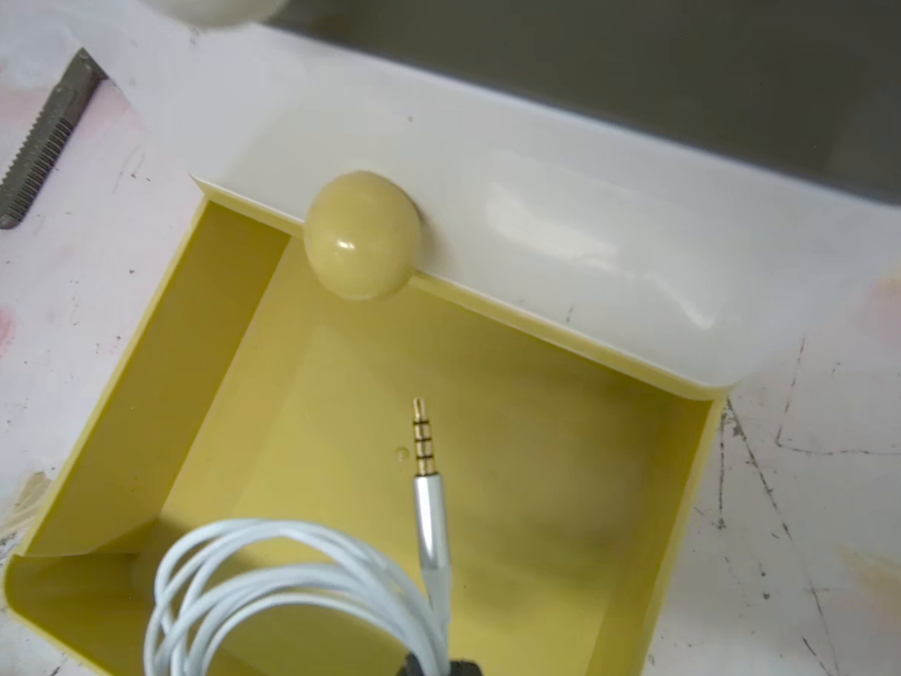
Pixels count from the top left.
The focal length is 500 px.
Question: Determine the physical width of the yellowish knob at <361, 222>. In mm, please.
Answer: approximately 27 mm

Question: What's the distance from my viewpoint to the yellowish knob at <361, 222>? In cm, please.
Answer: approximately 11.3 cm

